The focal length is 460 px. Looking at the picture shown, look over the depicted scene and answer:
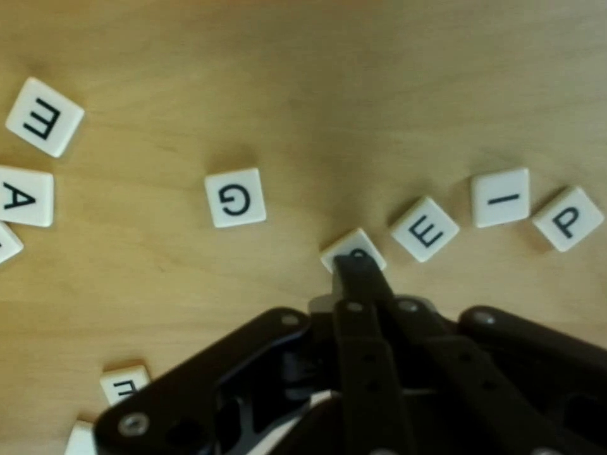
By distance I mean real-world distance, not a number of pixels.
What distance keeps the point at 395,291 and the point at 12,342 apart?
0.152m

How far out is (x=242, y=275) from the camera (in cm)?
17.5

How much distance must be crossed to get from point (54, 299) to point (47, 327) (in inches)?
0.52

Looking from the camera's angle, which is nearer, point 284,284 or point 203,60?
point 203,60

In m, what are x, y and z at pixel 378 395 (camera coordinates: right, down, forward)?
(0.014, 0.031, 0.087)

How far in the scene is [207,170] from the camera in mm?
159

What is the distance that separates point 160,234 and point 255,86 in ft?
0.205

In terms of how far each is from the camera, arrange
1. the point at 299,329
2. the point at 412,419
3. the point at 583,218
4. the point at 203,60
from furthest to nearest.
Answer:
the point at 583,218, the point at 203,60, the point at 299,329, the point at 412,419

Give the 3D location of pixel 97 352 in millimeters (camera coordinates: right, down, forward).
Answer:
(-83, 51, 182)

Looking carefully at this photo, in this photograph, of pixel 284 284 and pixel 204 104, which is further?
pixel 284 284

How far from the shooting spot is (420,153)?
0.540ft

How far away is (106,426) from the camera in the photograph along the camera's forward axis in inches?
3.21

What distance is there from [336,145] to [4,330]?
14.6cm

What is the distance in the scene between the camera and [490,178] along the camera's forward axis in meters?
0.169

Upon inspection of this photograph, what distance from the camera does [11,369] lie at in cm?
18.1

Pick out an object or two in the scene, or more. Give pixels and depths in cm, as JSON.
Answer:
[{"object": "tile", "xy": [21, 196], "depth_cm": 15.1}]

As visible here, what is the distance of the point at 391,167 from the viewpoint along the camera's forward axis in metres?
0.165

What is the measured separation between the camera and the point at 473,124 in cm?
16.3
